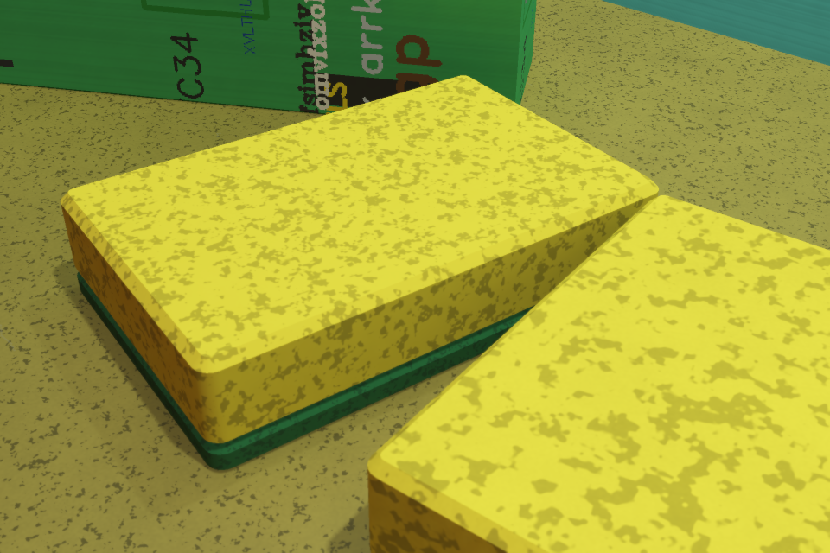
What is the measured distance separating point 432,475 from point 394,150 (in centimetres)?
10.7

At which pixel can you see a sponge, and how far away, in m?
[339,257], 0.202 m

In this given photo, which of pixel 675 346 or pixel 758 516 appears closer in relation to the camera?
pixel 758 516

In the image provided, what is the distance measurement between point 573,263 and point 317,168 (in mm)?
62

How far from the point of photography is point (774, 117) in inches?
12.40

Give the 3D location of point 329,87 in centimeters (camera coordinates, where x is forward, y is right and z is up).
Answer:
(30.8, -2.6, 5.7)

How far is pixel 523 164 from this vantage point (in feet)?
0.77

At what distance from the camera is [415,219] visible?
0.21m

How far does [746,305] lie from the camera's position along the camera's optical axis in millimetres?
186

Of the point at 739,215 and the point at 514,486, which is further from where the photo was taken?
the point at 739,215

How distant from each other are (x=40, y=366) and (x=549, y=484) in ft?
0.39

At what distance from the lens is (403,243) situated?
0.21 metres

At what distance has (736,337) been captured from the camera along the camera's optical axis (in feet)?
0.58

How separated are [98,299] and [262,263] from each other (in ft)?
0.16

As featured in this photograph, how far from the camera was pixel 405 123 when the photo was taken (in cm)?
25.0

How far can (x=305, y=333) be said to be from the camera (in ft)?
0.60

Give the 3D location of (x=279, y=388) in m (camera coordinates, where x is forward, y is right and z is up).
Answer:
(0.187, -0.025, -0.021)

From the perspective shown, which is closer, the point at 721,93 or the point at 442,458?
the point at 442,458
